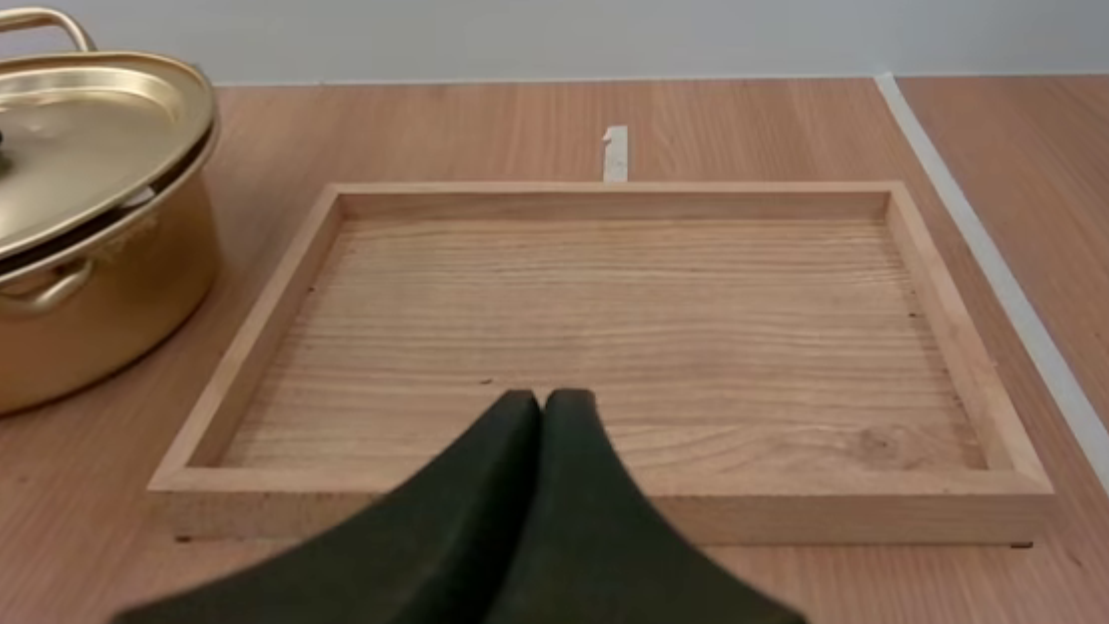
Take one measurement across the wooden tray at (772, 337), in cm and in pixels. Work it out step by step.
True size ≈ 26.1 cm
Opposite edges: (220, 363), (990, 363)
Size in the image = 990 − 220 = 770 px
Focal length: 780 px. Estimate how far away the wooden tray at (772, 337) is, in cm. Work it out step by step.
Depth = focal length × true size / size in the image = 780 × 26.1 / 770 = 26.4 cm
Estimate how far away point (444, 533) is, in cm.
7.0
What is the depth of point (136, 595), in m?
0.223
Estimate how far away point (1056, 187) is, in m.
0.383
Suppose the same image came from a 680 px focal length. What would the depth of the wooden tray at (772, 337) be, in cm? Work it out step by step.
Depth = focal length × true size / size in the image = 680 × 26.1 / 770 = 23.0 cm
